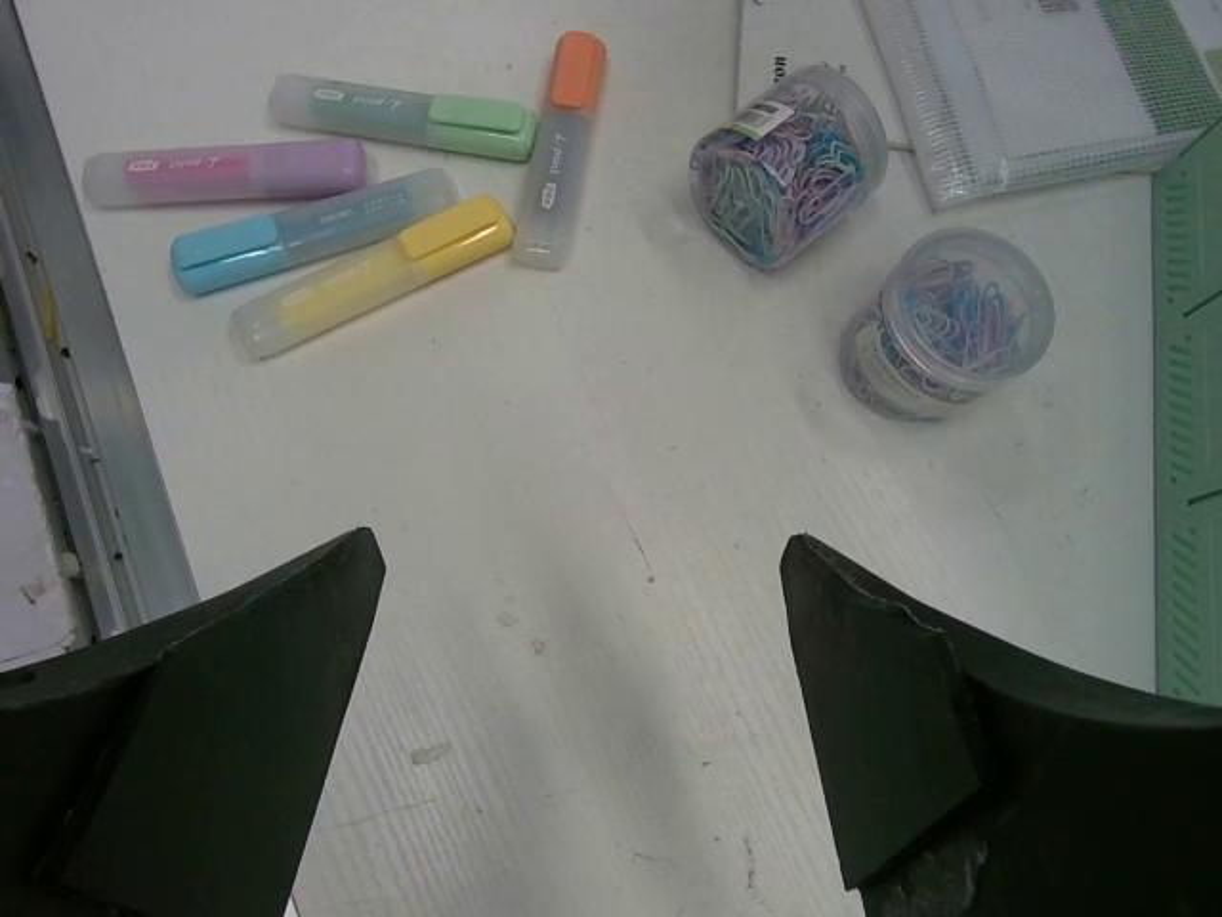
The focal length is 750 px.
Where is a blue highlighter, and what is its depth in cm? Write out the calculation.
Pixel: (222, 256)
Edges: (175, 269), (457, 194)
Apparent span = sqrt((457 - 175)^2 + (269 - 194)^2) = 292 px
Physical span: about 11.7 cm
Depth = focal length * physical span / apparent span = 750 * 11.7 / 292 = 30.1 cm
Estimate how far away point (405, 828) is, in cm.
25.2
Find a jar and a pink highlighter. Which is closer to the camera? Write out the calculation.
Jar: pixel (961, 319), depth: about 26.3 cm
Pink highlighter: pixel (302, 167), depth: about 31.0 cm
Depths: 26.3 < 31.0
Closer: jar
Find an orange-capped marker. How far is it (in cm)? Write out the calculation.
Pixel: (566, 125)
Edges: (536, 145), (586, 155)
Apparent span = sqrt((586 - 536)^2 + (155 - 145)^2) = 51 px
Physical span: about 2.2 cm
Depth = focal length * physical span / apparent span = 750 * 2.2 / 51 = 32.4 cm
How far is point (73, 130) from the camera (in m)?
0.333
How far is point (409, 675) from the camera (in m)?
0.267
